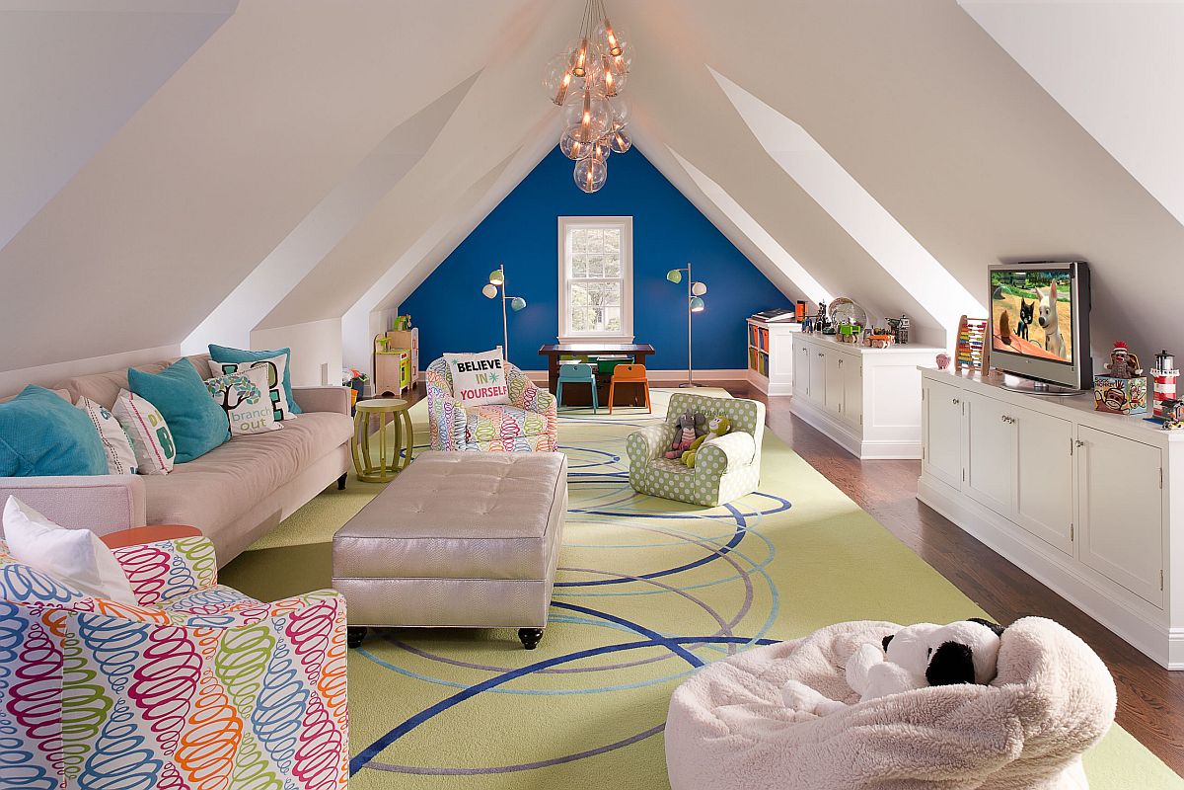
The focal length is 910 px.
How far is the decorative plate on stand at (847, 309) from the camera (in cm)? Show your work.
Edge pixels: (827, 313), (865, 313)
Real size ≈ 31.8 cm
Size in the image = 865 − 827 = 38 px
Distance = focal length × real size / size in the image = 910 × 31.8 / 38 = 761.5 cm
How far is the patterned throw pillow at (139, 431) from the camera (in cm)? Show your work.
Edge pixels: (125, 389), (164, 474)
Real size ≈ 39.3 cm
Size in the image = √((164 − 125)² + (474 − 389)²) = 94 px
Distance = focal length × real size / size in the image = 910 × 39.3 / 94 = 380.5 cm
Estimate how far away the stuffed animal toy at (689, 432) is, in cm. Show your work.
Edge pixels: (691, 411), (674, 459)
Real size ≈ 32.1 cm
Size in the image = √((691 − 674)² + (459 − 411)²) = 51 px
Distance = focal length × real size / size in the image = 910 × 32.1 / 51 = 572.8 cm
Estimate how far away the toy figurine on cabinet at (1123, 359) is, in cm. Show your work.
Edge pixels: (1104, 368), (1142, 369)
Real size ≈ 14.6 cm
Size in the image = √((1142 − 1104)² + (369 − 368)²) = 38 px
Distance = focal length × real size / size in the image = 910 × 14.6 / 38 = 349.6 cm
